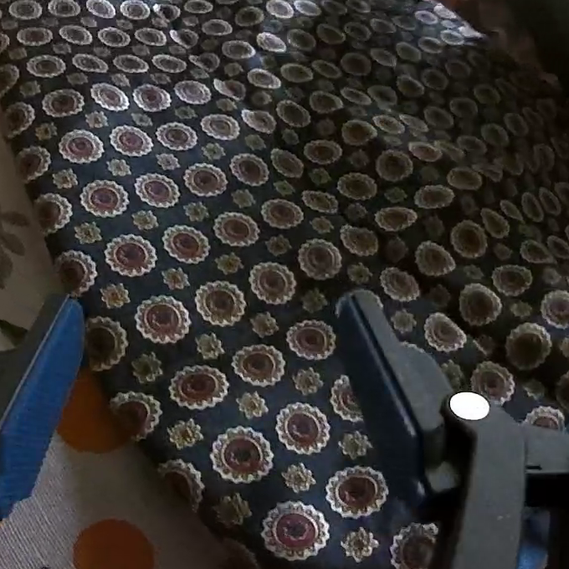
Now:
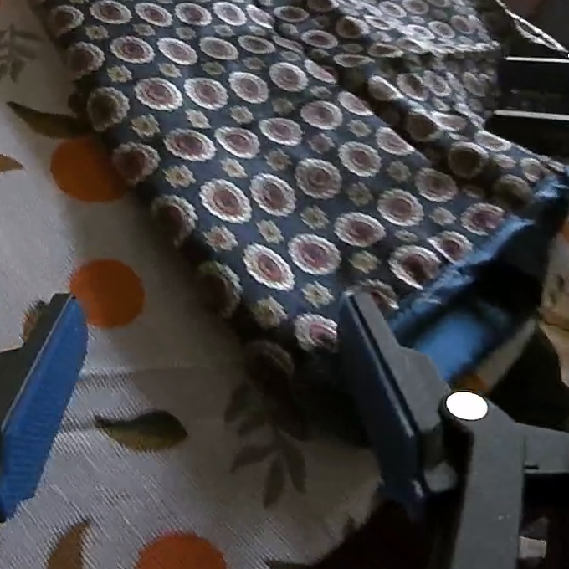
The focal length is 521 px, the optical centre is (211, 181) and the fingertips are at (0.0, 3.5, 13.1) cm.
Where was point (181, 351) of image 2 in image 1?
out of view
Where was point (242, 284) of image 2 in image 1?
[259, 557]
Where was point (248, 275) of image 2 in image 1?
[266, 551]
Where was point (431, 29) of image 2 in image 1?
[483, 138]
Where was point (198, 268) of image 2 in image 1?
[209, 535]
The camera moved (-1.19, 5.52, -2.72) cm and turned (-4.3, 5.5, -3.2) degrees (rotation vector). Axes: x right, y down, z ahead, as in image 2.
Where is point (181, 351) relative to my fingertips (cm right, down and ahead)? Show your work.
Same point in image 1: out of view, so can't triangulate
Depth by eye ≈ 12.9 cm
Right of the camera ≈ -0.8 cm
Down from the camera ≈ 4.4 cm
Offset = (right, down, depth) - fingertips = (-0.8, 4.4, 12.9) - (0.0, 3.5, 13.1) = (-0.8, 0.9, -0.2) cm
Between the fingers? yes
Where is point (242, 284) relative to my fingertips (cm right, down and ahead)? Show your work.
Same point in image 1: (259, 557)
Lens distortion: too large to triangulate
Depth by eye ≈ 13.2 cm
Right of the camera = (x - centre x) × depth / focal length = (242 - 211) × 13.2 / 521 = 0.8 cm
Down from the camera = (y - centre y) × depth / focal length = (284 - 181) × 13.2 / 521 = 2.6 cm
Offset = (right, down, depth) - fingertips = (0.8, 2.6, 13.2) - (0.0, 3.5, 13.1) = (0.8, -0.9, 0.1) cm
Between the fingers? yes
